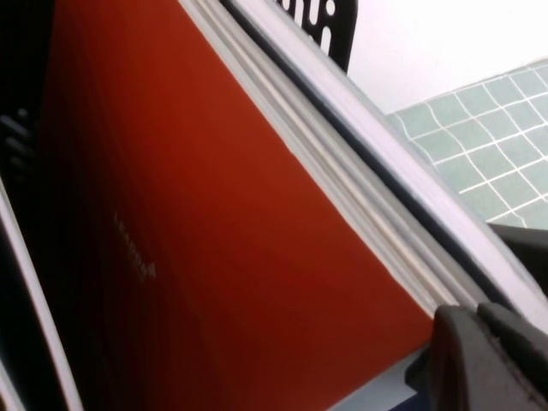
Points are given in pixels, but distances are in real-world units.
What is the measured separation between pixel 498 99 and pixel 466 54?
0.120 meters

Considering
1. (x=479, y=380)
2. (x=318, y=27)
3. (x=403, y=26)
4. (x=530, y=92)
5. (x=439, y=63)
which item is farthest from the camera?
(x=530, y=92)

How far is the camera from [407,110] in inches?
25.25

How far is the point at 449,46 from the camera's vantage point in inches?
22.39

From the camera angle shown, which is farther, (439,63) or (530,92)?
(530,92)

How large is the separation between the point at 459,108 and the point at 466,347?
62.8 centimetres

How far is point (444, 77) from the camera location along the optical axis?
0.629m

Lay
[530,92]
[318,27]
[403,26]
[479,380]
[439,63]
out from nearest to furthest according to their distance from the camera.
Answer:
[479,380], [318,27], [403,26], [439,63], [530,92]

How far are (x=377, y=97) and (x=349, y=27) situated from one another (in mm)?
355

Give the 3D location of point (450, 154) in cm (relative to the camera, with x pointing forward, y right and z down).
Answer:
(61.4, 20.6, -6.7)

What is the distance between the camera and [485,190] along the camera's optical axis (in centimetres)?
59.2

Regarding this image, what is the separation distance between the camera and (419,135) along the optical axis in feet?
2.036

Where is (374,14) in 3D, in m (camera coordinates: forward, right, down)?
(0.445, 0.084, -0.167)

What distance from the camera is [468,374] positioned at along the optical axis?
84mm

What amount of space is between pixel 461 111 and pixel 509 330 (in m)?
0.615

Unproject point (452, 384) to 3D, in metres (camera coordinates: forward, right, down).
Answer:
(0.097, 0.033, 0.032)

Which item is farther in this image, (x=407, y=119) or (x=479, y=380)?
(x=407, y=119)

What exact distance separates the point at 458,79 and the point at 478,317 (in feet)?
2.004

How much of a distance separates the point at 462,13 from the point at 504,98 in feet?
0.719

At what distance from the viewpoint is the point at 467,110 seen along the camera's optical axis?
66.9cm

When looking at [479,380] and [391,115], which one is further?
[391,115]

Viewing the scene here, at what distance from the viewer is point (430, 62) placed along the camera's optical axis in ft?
1.880

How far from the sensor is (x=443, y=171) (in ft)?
1.949
